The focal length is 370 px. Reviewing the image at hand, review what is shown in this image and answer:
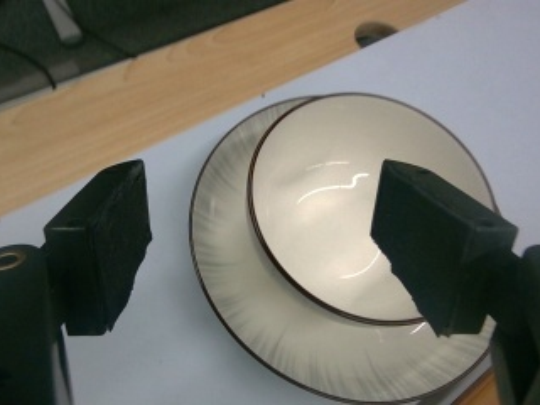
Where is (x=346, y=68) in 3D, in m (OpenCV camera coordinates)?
(0.062, -0.109, 0.304)

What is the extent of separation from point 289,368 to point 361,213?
0.110m

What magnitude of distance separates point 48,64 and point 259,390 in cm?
116.9

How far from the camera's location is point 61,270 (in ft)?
0.233

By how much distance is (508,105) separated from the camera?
312 millimetres

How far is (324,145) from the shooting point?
0.818 ft

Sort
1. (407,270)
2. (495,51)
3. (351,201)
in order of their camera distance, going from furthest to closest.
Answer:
(495,51)
(351,201)
(407,270)

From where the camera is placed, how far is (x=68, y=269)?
71mm

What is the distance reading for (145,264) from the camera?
212 mm

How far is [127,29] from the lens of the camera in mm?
1122

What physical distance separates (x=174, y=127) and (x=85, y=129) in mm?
67

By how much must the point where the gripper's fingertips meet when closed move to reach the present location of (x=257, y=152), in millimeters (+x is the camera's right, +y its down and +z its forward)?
(-3, -26, 119)

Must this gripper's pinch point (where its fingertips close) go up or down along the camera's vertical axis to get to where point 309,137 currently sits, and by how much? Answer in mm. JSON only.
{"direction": "up", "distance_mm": 38}

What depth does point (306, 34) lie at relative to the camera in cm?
34.2

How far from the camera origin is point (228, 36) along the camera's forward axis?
32.9 cm

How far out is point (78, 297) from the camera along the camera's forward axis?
7.3cm

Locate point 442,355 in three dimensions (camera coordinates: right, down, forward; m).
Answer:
(0.088, 0.078, 0.195)

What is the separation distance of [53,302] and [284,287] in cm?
16.0

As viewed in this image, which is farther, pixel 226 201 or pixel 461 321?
pixel 226 201

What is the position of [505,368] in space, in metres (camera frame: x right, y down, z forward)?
(0.044, 0.032, 0.073)

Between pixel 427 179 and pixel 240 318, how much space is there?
4.85 inches

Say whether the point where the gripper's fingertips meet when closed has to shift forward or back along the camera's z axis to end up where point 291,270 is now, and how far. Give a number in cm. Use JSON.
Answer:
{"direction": "forward", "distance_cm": 11.1}

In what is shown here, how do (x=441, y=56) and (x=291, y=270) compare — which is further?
(x=441, y=56)

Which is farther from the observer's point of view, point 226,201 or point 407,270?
point 226,201

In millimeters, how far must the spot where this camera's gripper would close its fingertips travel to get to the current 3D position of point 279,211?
126

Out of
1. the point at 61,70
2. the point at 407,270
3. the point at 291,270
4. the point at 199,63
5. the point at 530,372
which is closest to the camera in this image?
the point at 530,372

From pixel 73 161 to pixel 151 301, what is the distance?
0.124 metres
